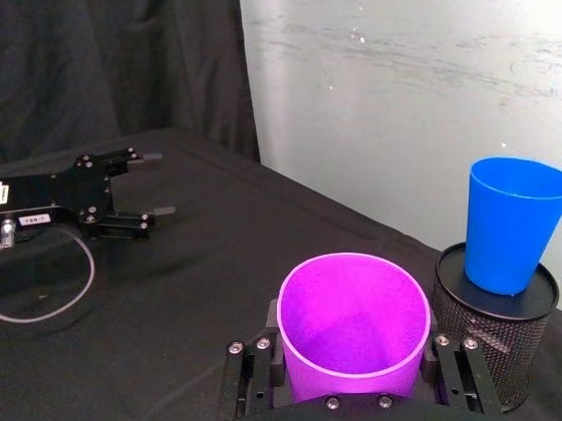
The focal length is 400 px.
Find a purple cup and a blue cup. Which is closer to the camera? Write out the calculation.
Purple cup: pixel (353, 313), depth ≈ 16.4 cm
Blue cup: pixel (518, 196), depth ≈ 23.3 cm
Depths: 16.4 < 23.3
Closer to the camera: purple cup
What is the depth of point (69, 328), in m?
0.364
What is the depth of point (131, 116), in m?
0.826
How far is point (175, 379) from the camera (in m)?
0.320
